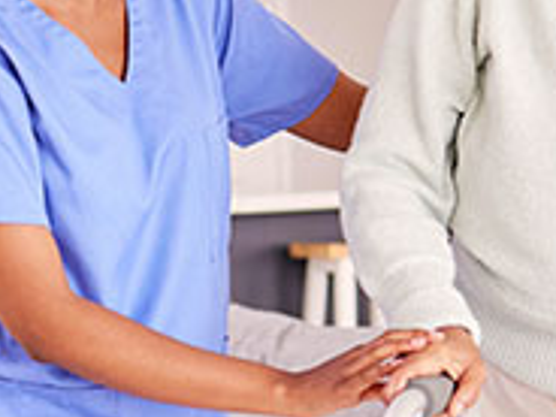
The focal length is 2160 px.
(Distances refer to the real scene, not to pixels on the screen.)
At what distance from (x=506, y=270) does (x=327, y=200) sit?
5.68 meters

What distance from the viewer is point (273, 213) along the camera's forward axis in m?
7.12

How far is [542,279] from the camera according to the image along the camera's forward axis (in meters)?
1.63

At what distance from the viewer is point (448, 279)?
1.59m

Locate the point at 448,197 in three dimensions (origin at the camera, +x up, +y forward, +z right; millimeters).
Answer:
(8, 1695, 134)

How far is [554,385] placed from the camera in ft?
5.35

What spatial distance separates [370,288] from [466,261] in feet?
0.35

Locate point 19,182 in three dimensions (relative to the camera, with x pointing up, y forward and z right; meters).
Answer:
(0.02, 1.56, -0.18)

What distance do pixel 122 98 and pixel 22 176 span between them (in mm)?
113

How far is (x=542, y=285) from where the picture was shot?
1.63 metres

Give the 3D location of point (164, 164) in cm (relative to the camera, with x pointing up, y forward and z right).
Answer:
(3, 163, -8)

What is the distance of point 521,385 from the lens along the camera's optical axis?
1.67 metres

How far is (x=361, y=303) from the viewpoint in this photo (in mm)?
7463

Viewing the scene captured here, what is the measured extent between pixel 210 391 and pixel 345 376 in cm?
10

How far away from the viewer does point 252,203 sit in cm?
699

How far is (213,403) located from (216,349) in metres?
0.12

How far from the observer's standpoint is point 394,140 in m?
1.66

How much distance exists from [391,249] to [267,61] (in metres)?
0.28
